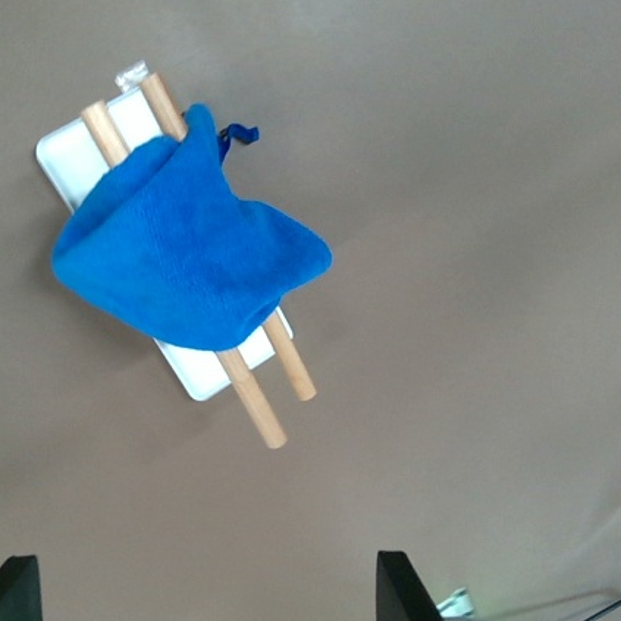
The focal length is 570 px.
Input: need to line up on the towel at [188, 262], how much each way
Give it in mm. Roughly is fine. Answer in a sentence.
Output: The planar move that aligns the end effector with the towel is 22 mm left and 97 mm up.
Input: What forward advance puts the fingertips level with the towel? Give it in mm. Roughly is fine. Answer in a sentence.
Output: Projected onto the approach axis, the distance from the fingertips to the towel comes to 164 mm.
